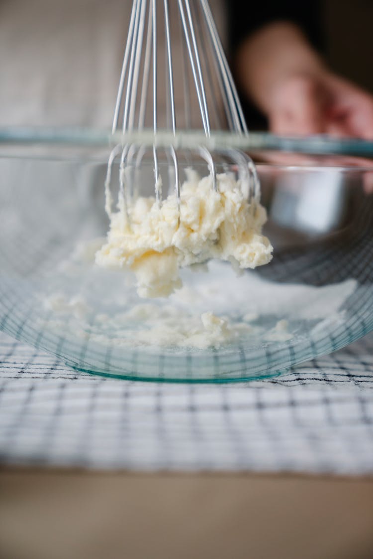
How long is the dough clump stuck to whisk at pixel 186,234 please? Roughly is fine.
8 cm

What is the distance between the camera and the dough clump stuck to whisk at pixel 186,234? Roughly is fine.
35 cm

